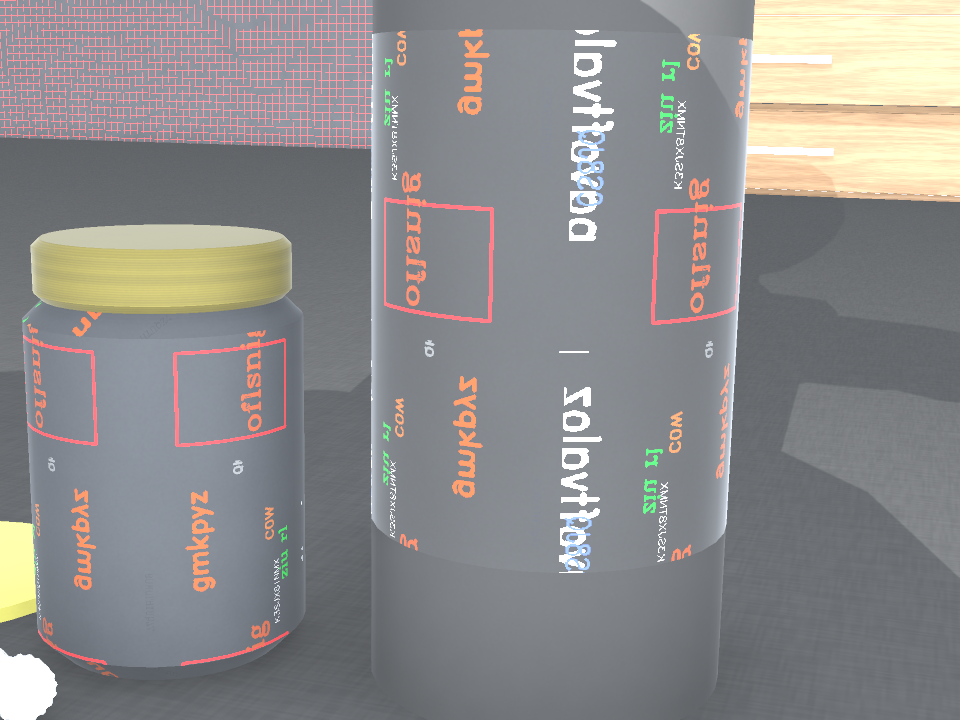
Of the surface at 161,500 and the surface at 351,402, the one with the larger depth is the surface at 351,402.
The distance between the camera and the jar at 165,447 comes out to 31 centimetres.
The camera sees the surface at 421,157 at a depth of 29 centimetres.
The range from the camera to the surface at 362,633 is 36 centimetres.
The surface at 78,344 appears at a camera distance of 31 centimetres.
